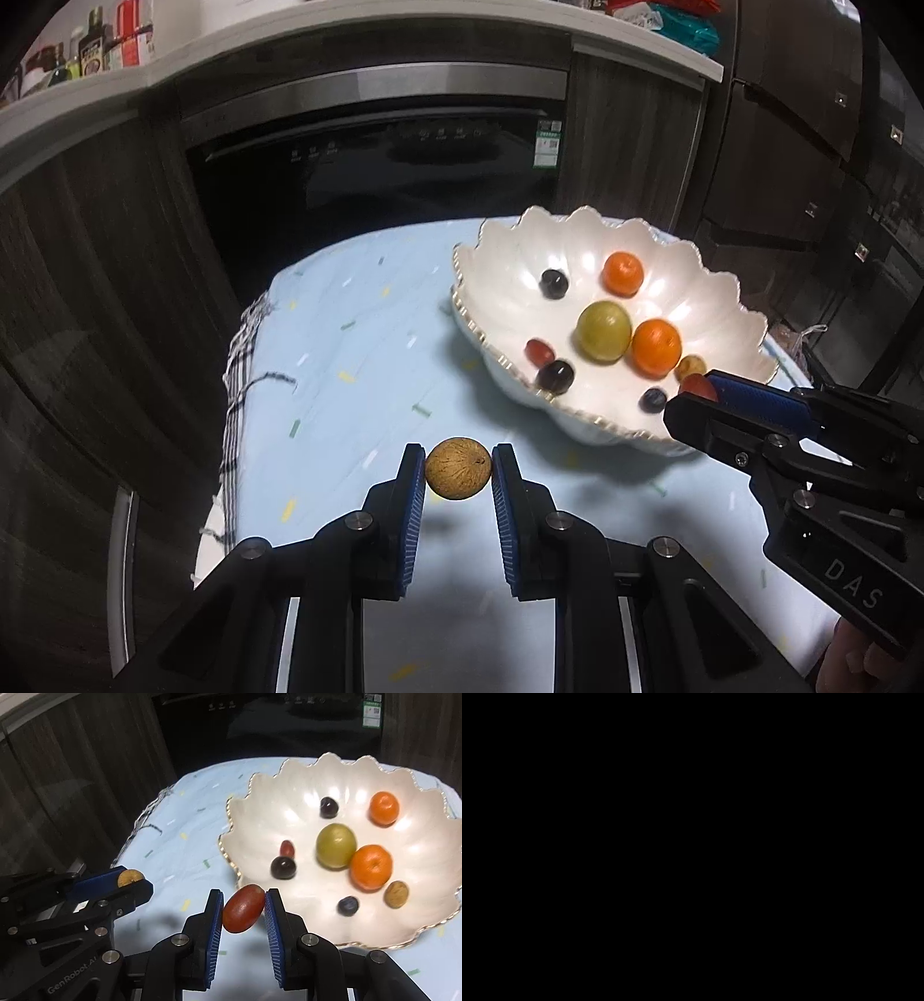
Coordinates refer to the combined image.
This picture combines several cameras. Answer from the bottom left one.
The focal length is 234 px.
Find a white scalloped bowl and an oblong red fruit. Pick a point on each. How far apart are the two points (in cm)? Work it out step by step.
White scalloped bowl: at (428, 912), depth ≈ 14.8 cm
Oblong red fruit: at (243, 908), depth ≈ 11.1 cm
Offset across the image ≈ 16.7 cm
Depth offset = 14.8 - 11.1 = 3.7 cm
Distance = √(offset across the image² + depth offset²) = √(16.7² + 3.7²) = 17.1 cm
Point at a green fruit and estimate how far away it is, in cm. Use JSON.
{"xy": [336, 846], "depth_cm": 22.6}
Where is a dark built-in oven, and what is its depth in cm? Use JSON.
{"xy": [270, 724], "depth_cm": 51.6}
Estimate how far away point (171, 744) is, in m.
0.62
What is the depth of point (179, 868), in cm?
29.1
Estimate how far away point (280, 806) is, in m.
0.31
